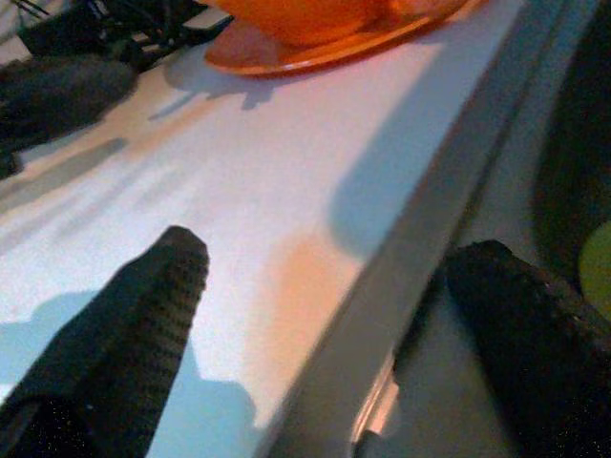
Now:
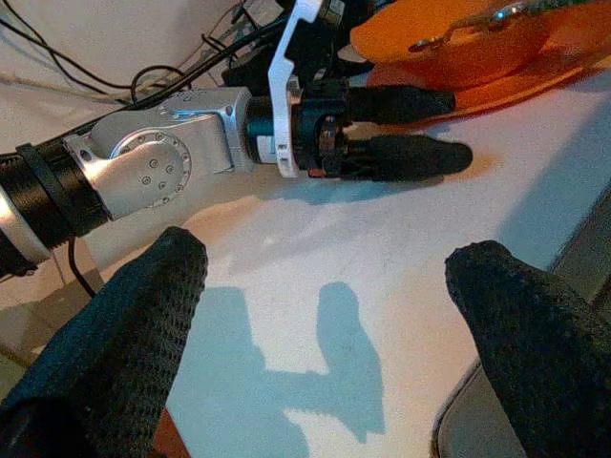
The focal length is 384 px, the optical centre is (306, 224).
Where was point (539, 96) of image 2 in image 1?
[379, 54]
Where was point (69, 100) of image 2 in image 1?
out of view
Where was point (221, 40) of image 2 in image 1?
[41, 6]
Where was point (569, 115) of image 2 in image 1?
[406, 69]
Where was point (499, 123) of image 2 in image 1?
[340, 80]
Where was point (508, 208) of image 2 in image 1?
[346, 165]
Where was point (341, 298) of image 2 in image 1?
hidden
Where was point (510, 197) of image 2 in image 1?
[348, 153]
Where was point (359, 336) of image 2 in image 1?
hidden
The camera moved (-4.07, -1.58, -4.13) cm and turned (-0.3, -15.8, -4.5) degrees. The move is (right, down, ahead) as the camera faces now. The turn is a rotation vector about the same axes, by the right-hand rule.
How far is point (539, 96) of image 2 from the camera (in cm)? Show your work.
Same point in image 1: (379, 54)
Lens distortion: small
With the camera's turn undone = (379, 54) rotated by (0.3, 15.8, 4.5) degrees = (514, 45)
Parallax in y = 45 − 96 = -51 px
Pixels from centre = 45 − 224 = -179 px
Depth = (focal length × move down − pixels from centre × move ahead) / parallax = (384 × (-1.58) − (-179) × (-4.13)) / (-51) = (-606.72 − 739.27) / (-51) = -1345.99 / (-51) = 26.4 cm
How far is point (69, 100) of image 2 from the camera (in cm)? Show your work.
Same point in image 1: out of view, so can't triangulate
Depth by eye ≈ 54.9 cm
